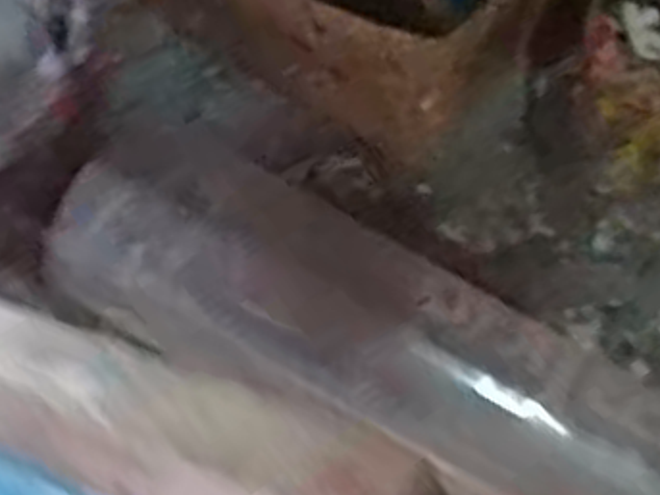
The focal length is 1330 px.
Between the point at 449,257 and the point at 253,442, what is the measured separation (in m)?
0.403

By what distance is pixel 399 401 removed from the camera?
0.583 meters

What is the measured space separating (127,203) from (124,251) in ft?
0.077

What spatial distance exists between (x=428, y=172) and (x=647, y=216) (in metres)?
0.124

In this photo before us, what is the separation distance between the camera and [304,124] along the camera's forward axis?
77.6 cm

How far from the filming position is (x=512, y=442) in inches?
22.65

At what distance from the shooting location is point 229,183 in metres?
0.630

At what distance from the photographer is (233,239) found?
613mm

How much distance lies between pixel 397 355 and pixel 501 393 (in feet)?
0.158

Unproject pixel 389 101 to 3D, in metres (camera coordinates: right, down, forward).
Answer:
(0.032, -0.077, 0.714)

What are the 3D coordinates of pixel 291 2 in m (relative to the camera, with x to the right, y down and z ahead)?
(-0.020, -0.128, 0.710)

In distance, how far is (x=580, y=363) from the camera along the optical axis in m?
0.624

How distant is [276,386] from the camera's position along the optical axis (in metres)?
0.599

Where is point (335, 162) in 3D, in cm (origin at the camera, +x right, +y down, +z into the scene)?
(0.3, -4.7, 74.6)

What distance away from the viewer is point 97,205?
62.3cm

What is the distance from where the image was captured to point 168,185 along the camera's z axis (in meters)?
0.624
